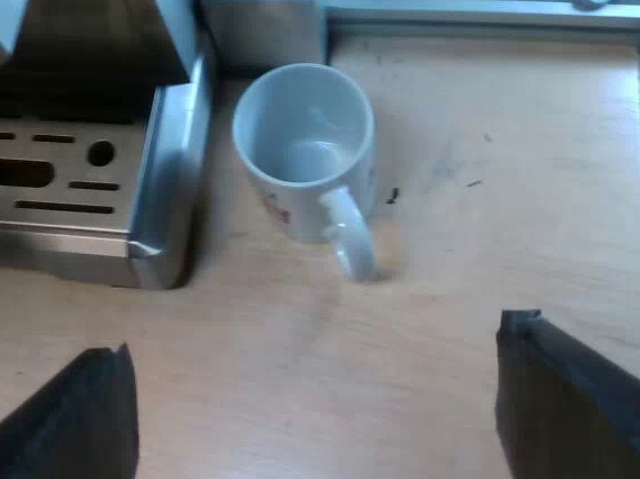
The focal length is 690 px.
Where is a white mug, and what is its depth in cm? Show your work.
Position in the image: (306, 152)
Opposite edges: (302, 64), (306, 241)
Size in the image = √((306 − 302)² + (241 − 64)²) = 177 px
True size ≈ 11.6 cm
Depth = focal length × true size ÷ size in the image = 690 × 11.6 ÷ 177 = 45.2 cm
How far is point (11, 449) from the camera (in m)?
0.077
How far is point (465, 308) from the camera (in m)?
0.440
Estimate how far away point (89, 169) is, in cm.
44.3
